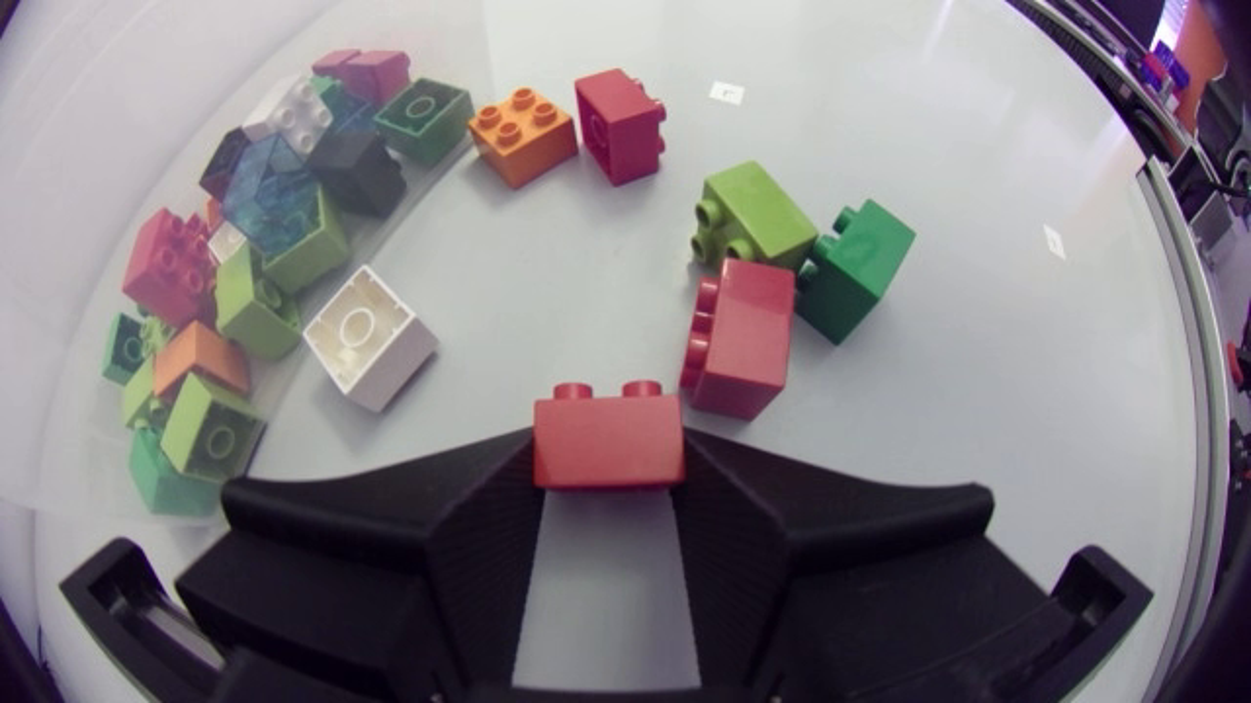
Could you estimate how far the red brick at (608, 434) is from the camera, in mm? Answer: Somewhere near 90 millimetres.
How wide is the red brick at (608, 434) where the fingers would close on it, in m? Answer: Roughly 0.019 metres.
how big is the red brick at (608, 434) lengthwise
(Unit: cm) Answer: Approximately 3.2 centimetres.
